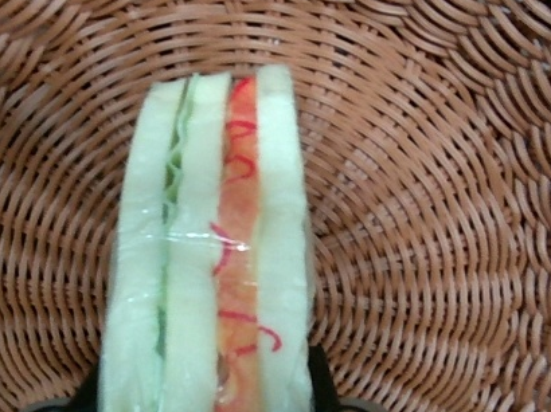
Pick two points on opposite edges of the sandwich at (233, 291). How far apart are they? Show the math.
True size ≈ 4.9 cm
Opposite edges: (109, 291), (313, 291)
Size in the image = 313 − 109 = 204 px
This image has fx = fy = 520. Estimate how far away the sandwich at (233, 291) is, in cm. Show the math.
Depth = focal length × true size / size in the image = 520 × 4.9 / 204 = 12.5 cm
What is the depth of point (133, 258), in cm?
12.4
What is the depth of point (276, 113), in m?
0.141
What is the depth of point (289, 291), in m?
0.124
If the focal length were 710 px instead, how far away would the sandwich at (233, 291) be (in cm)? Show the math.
Depth = focal length × true size / size in the image = 710 × 4.9 / 204 = 17.1 cm
